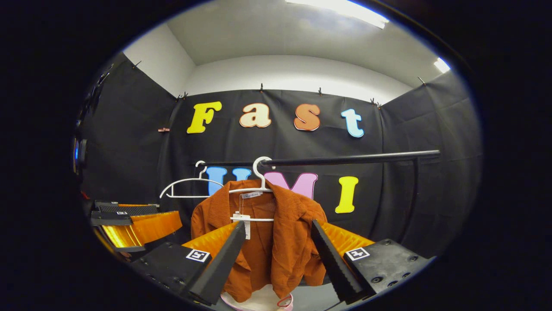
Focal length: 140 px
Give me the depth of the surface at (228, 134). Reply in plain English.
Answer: The distance from the camera to the surface at (228, 134) is 90 cm.
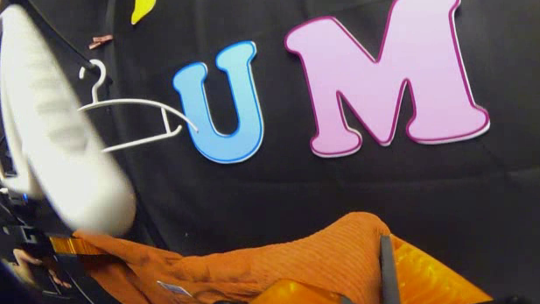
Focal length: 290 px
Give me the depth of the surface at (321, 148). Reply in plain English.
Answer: The distance from the camera to the surface at (321, 148) is 53 cm.
